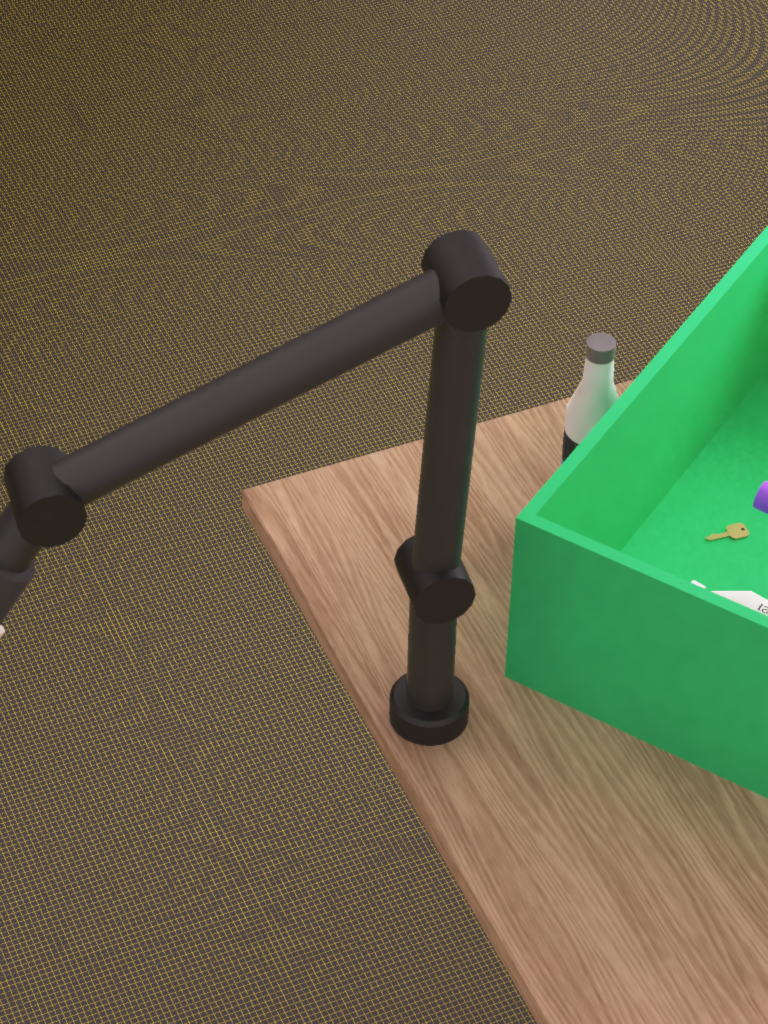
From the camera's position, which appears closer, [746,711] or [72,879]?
[746,711]

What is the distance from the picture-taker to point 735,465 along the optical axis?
2.845 m

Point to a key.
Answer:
[731,533]

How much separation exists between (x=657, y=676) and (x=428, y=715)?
0.224 meters

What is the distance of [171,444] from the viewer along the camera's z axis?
2.203 metres

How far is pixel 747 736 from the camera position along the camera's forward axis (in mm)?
2472

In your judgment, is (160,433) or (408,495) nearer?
(160,433)

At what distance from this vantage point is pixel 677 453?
9.145ft

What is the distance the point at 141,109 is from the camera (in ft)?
15.659

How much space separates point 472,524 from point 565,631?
282 mm

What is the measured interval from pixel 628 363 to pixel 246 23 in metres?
1.182

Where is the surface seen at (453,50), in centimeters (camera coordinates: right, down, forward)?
(13.1, -86.7, 492.6)

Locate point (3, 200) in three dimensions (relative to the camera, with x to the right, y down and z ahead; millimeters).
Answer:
(-663, -543, 4569)

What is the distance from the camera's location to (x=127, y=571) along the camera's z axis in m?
3.916

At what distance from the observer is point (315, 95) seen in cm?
481.3

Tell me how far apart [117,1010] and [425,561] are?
1.177 metres

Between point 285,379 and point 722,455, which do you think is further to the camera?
point 722,455

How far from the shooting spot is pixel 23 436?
4129 mm
